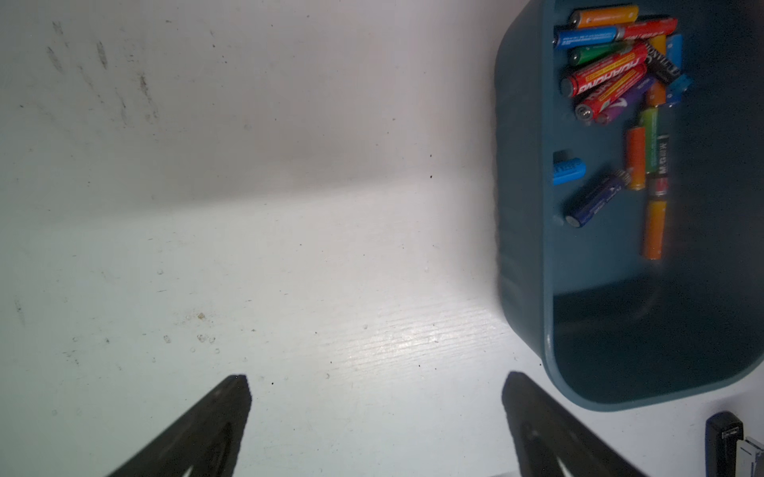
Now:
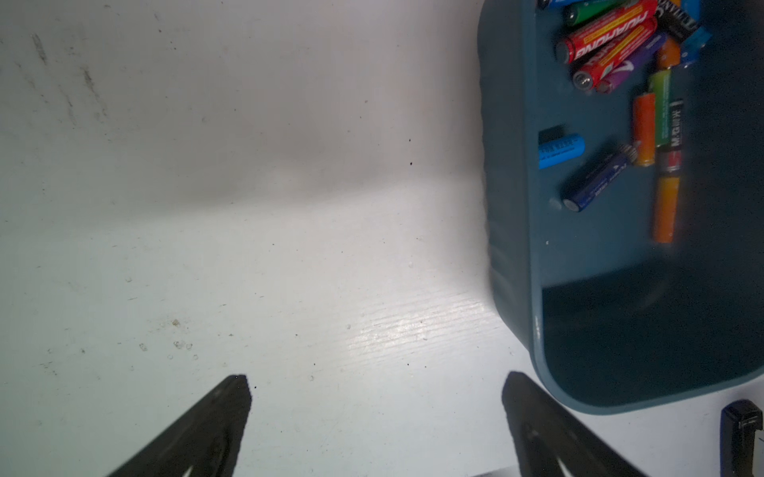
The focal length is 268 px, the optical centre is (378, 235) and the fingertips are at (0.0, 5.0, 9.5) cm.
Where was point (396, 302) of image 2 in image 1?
[412, 305]
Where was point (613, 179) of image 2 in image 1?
[610, 200]
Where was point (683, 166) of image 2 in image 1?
[669, 192]
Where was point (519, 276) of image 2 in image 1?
[531, 281]
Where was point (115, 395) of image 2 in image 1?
[134, 387]
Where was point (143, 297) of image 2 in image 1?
[173, 290]
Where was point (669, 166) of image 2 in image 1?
[657, 191]
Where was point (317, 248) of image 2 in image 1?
[341, 250]
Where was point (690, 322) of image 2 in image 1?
[679, 331]
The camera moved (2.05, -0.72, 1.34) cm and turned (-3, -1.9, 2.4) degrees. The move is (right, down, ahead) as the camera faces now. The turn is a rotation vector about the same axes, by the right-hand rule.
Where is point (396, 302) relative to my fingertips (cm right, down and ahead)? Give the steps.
In image 1: (412, 305)
Lens distortion: small
With the camera's turn undone = (412, 305) rotated by (3, 1.9, -2.4) degrees = (423, 289)
Parallax in x = 423 - 396 = 27 px
Pixels from centre = 423 - 378 = 45 px
Depth = (focal length * move right - pixels from centre * move ahead) / parallax = (268 * 2.05 - 45 * 1.34) / 27 = (549.4 - 60.3) / 27 = 489.1 / 27 = 18.1 cm
Right of the camera ~ 1.2 cm
Down from the camera ~ 4.2 cm
From the fingertips = (right, down, depth) - fingertips = (1.2, 4.2, 18.1) - (0.0, 5.0, 9.5) = (1.2, -0.8, 8.6) cm
If I closed now, would that point be between the fingertips? no
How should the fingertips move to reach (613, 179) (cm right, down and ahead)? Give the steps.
In image 1: (610, 200)
Lens distortion: small
With the camera's turn undone = (610, 200) rotated by (3, 1.9, -2.4) degrees = (626, 174)
Parallax in x = 626 - 613 = 13 px
Pixels from centre = 626 - 378 = 248 px
Depth = (focal length * move right - pixels from centre * move ahead) / parallax = (268 * 2.05 - 248 * 1.34) / 13 = (549.4 - 332.32) / 13 = 217.08 / 13 = 16.7 cm
Right of the camera ~ 14.7 cm
Down from the camera ~ -3.3 cm
From the fingertips = (right, down, depth) - fingertips = (14.7, -3.3, 16.7) - (0.0, 5.0, 9.5) = (14.7, -8.3, 7.2) cm
If I closed now, would that point be between the fingertips? no
